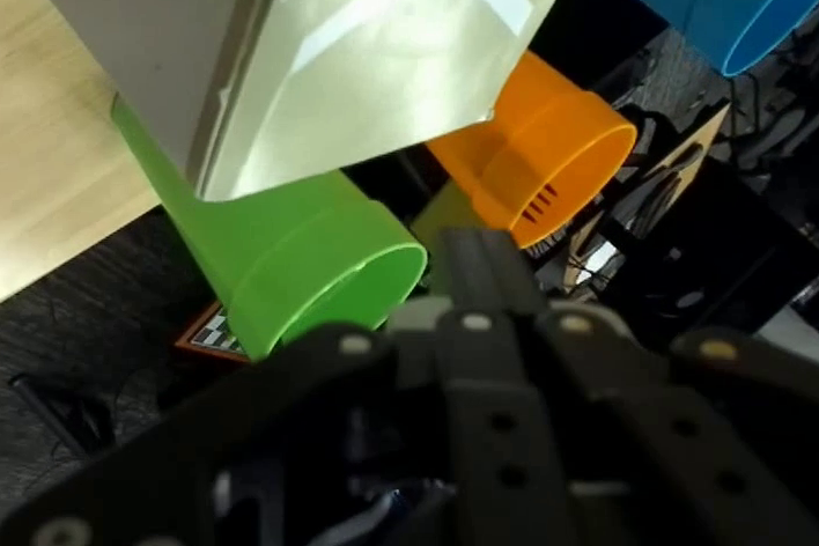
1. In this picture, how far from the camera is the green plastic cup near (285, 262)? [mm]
332
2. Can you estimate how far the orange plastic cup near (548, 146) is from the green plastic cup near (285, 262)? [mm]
150
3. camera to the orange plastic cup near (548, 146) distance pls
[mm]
404
